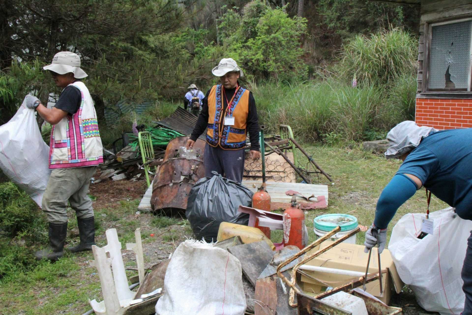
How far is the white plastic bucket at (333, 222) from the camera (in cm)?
335.7
